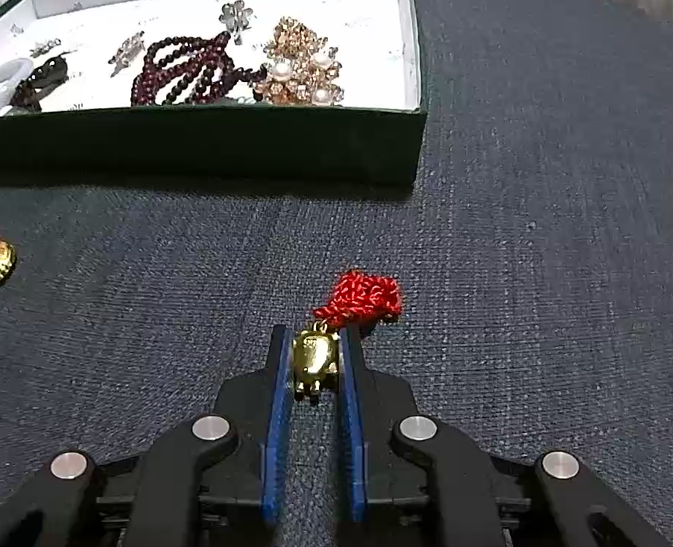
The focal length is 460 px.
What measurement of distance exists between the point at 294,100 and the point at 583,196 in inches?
5.26

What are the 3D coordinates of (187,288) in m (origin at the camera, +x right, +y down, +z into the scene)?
(-0.050, 0.005, 0.150)

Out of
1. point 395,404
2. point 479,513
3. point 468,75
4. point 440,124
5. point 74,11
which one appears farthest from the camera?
point 74,11

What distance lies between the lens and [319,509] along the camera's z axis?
0.361ft

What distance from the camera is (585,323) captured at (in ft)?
0.456

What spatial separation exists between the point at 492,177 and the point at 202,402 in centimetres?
13.8

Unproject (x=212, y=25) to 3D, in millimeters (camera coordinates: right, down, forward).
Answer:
(-80, -159, 259)

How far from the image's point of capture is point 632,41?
280 millimetres

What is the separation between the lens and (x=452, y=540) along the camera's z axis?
0.054 meters

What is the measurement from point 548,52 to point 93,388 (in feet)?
1.006

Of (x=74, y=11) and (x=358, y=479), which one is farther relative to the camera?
(x=74, y=11)

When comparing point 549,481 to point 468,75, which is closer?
point 549,481

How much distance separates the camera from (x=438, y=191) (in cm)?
17.4

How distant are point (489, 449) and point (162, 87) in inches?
8.65

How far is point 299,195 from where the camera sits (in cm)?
17.3

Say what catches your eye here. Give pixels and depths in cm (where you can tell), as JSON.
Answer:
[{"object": "tray", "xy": [168, 142], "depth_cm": 16.3}, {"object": "red knotted cord", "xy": [363, 295]}, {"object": "gold turtle charm", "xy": [313, 356], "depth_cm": 12.8}]

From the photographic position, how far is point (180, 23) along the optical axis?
264mm

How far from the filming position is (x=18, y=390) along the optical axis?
0.125m
